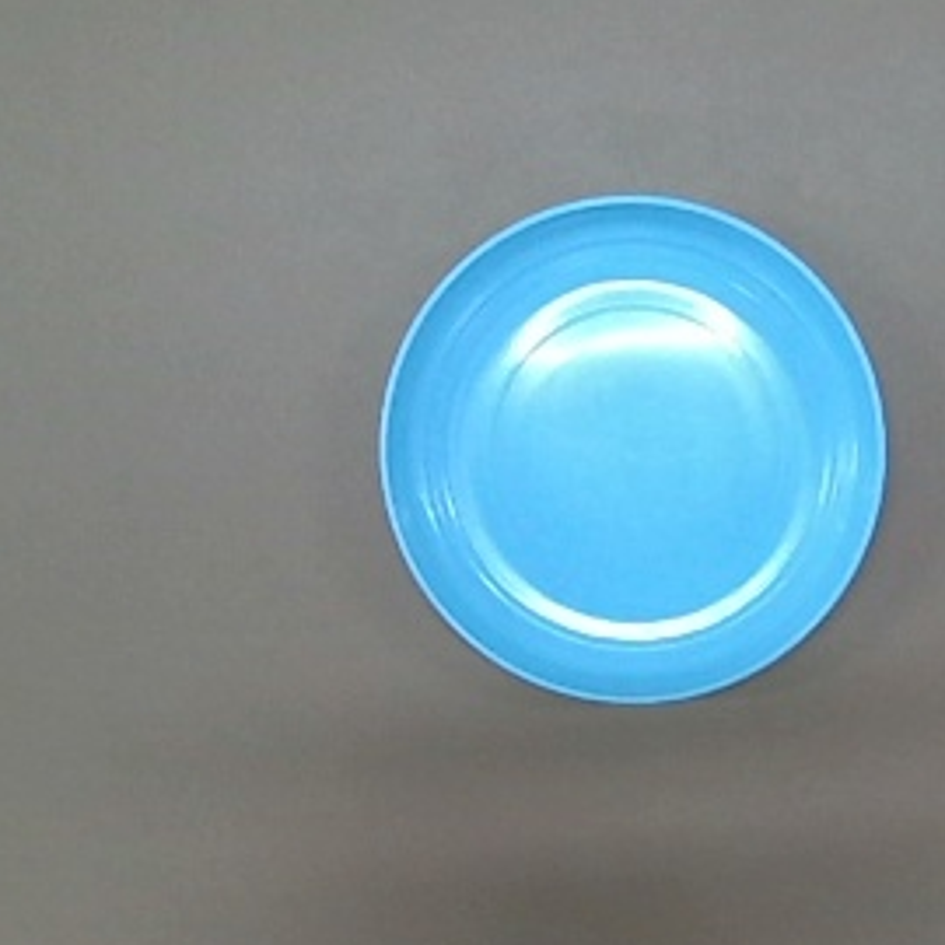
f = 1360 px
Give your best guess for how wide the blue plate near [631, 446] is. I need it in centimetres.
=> Roughly 19.8 cm.
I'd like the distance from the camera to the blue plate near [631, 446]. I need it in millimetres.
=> The camera is 547 mm from the blue plate near [631, 446].
